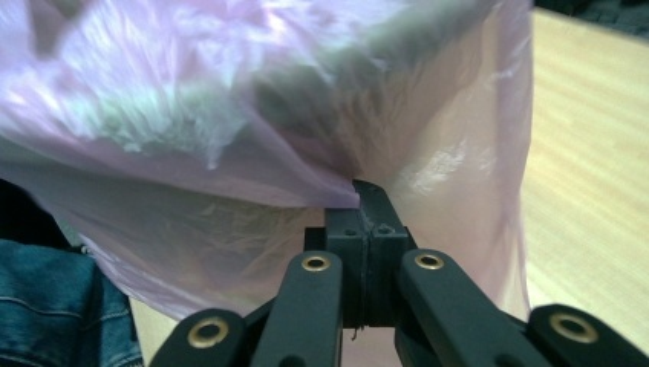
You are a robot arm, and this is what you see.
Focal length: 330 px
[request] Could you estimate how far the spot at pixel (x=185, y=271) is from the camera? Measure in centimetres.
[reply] 14.2 centimetres
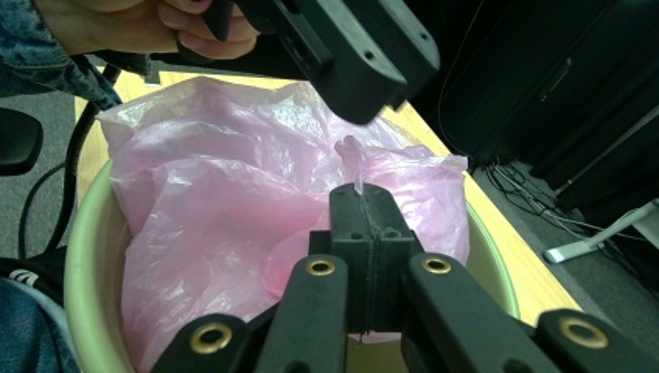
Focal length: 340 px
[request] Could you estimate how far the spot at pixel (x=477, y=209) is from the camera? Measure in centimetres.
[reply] 57.4 centimetres
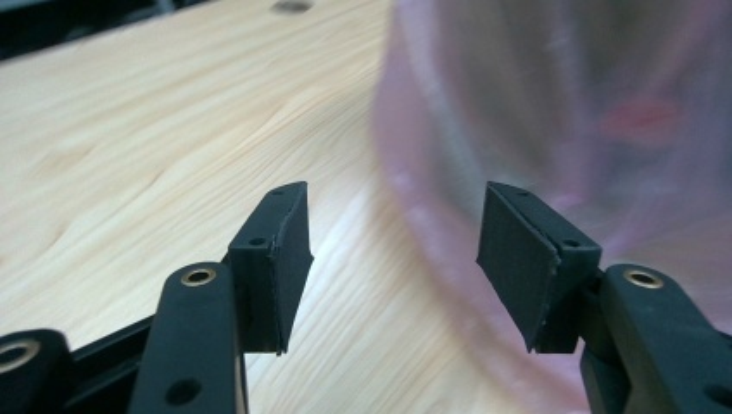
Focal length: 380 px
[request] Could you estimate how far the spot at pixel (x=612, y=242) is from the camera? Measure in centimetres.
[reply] 23.3 centimetres
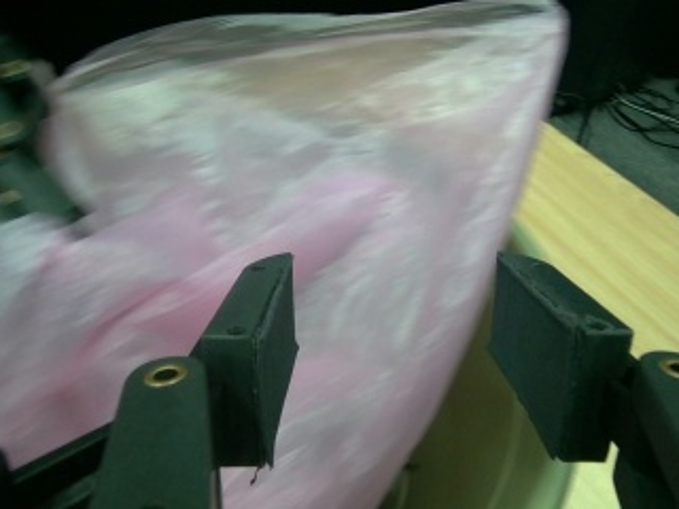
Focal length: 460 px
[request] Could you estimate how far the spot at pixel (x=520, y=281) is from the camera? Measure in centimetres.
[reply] 8.6 centimetres
